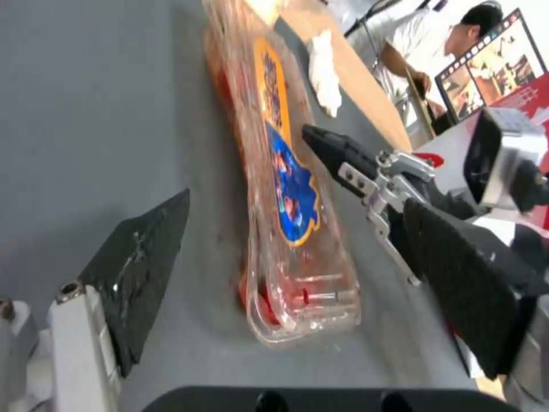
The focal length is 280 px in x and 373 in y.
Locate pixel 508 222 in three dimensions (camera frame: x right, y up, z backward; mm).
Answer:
(157, -8, -184)

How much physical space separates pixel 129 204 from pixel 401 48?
2080mm

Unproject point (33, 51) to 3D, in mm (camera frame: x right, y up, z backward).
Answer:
(-119, 57, -136)

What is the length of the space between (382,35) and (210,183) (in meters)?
2.121

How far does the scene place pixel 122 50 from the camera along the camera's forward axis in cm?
17.6

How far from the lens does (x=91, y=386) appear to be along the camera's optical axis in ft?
0.186

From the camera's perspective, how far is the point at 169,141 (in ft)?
0.582

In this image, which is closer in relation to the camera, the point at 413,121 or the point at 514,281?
the point at 514,281

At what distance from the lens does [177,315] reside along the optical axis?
142 mm

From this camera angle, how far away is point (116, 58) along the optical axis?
0.170 metres

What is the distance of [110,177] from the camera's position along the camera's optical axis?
142 mm

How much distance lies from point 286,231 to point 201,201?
0.058 meters

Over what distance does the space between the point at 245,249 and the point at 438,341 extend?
0.350 metres

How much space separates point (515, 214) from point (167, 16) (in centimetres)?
27.3

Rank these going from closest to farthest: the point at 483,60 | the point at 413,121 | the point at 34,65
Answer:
the point at 34,65
the point at 483,60
the point at 413,121

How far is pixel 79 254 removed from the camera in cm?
12.1

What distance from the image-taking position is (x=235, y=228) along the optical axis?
19.2 cm

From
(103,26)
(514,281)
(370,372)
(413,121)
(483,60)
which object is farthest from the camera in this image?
(413,121)

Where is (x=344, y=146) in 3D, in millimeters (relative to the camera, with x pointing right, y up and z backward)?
(52, 33, -206)

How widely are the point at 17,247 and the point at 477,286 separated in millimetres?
164

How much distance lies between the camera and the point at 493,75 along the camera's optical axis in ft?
4.189

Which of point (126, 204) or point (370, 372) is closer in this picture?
point (126, 204)

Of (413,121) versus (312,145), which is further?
(413,121)
